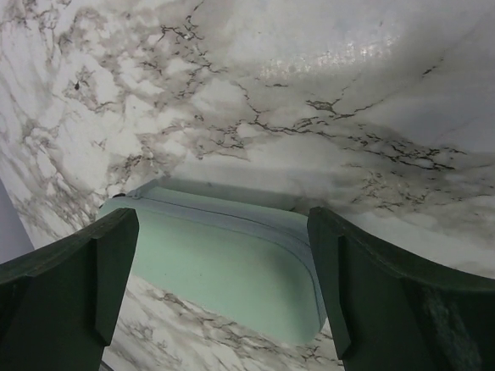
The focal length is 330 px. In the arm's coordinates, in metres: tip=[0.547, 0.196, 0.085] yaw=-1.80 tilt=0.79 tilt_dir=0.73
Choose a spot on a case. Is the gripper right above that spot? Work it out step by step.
Case: pixel (217, 278)
Going straight down, the gripper lands at: (292, 167)
Error right in the picture ≈ -0.015 m
Error up in the picture ≈ -0.056 m
Picture right, in the arm's axes = (cos(yaw), sin(yaw)) = (cos(-1.80), sin(-1.80)) = (-0.227, -0.974)
Picture up, in the arm's axes = (-sin(yaw), cos(yaw)) = (0.974, -0.227)
Move = error right × picture right + error up × picture up = -0.015 × (-0.227, -0.974) + (-0.056) × (0.974, -0.227) = (-0.051, 0.027) m
Target = tip + move = (0.547, 0.196) + (-0.051, 0.027) = (0.496, 0.223) m
Distance to move = √((-0.051)² + 0.027²) = 0.058 m
Lined up (within 0.02 m)? 0.058 ≥ 0.02, so no
